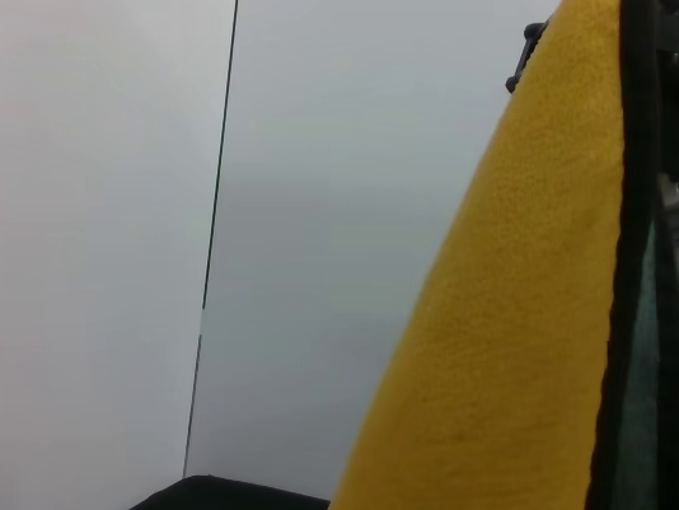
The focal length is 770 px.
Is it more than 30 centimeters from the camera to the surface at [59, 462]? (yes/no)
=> yes
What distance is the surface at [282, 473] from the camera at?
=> 81.7 centimeters
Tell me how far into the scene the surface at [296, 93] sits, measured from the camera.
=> 81.9 centimeters
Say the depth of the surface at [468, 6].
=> 79.8 centimeters
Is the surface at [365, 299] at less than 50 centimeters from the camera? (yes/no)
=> no
